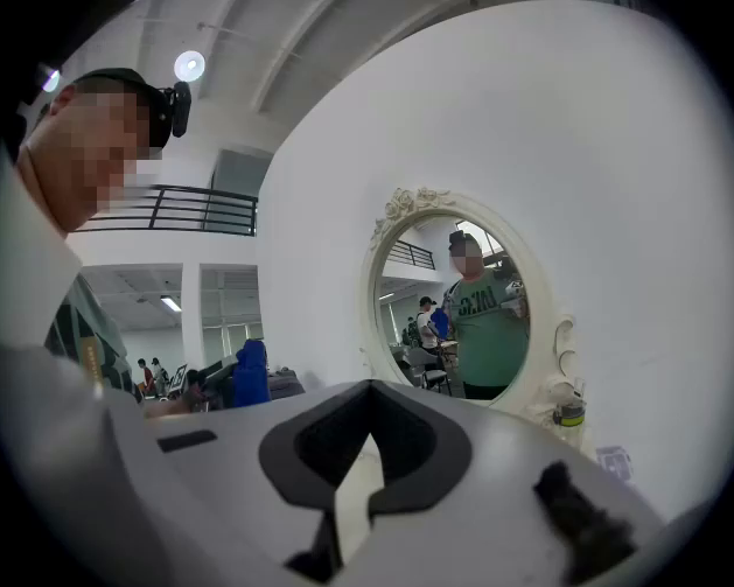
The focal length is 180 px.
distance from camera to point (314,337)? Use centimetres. ~94.9 centimetres
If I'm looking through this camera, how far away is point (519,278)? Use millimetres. ~303 millimetres
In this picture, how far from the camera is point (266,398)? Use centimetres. ~25.3 centimetres
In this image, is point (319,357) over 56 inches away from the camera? no
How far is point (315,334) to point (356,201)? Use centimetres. ~70.1 centimetres
